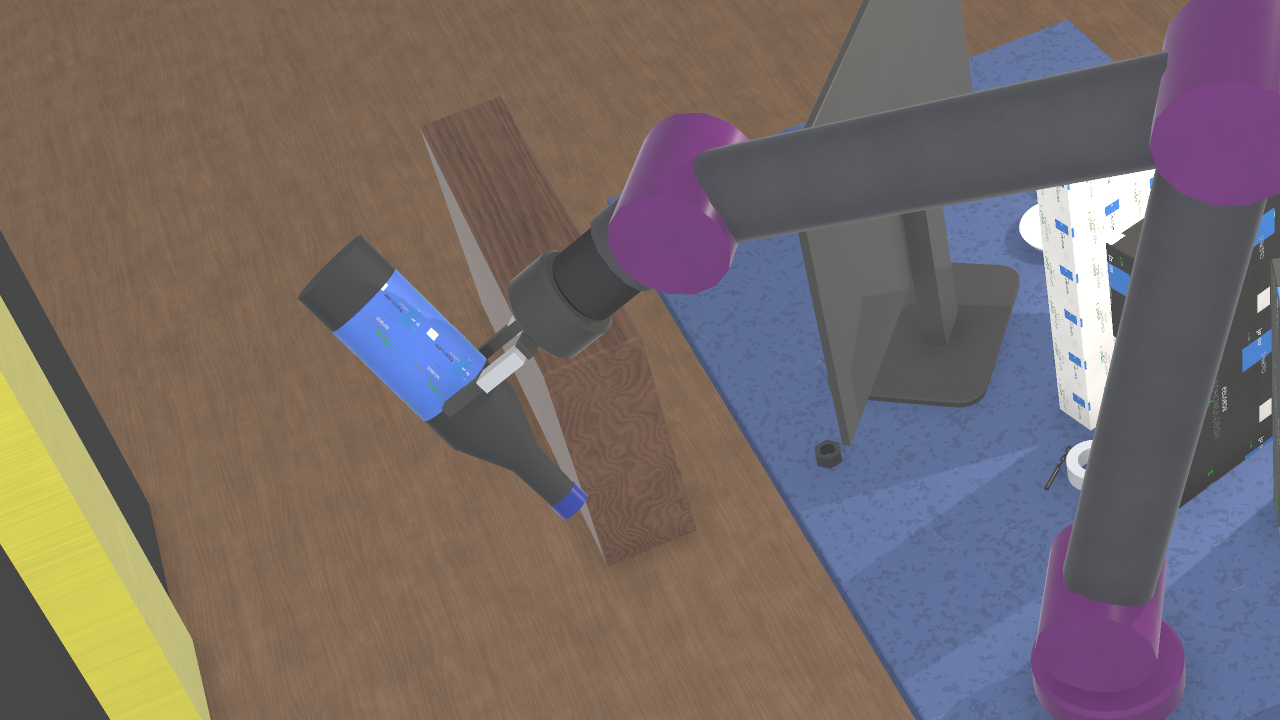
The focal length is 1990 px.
Input: need distance the monitor at <902, 248> to the nut at <827, 449>
Give it in centimetres. Tell me briefly.
Output: Close to 22 cm.
Input: Depth estimate for the nut at <827, 449>, please. Give it in centimetres. Tell me briefly.
Output: The nut at <827, 449> sits about 204 cm away.
Input: Guess how far the bottle at <431, 367> is from the lens. Give it in centimetres. Tell me briefly.
Output: Estimated at 168 cm.
Input: Tell me the distance from the camera to the surface at <718, 104>. Give it in centimetres. Tell me briefly.
Output: About 388 cm.
Input: Please tell me the depth of the monitor at <902, 248> as seen from the camera. Give it in centimetres. Tell me briefly.
Output: Estimated at 203 cm.
Input: Could you figure out which of the surface at <1043, 692> and the surface at <855, 144> is farther away? Tell me briefly.
Output: The surface at <1043, 692> is deeper.
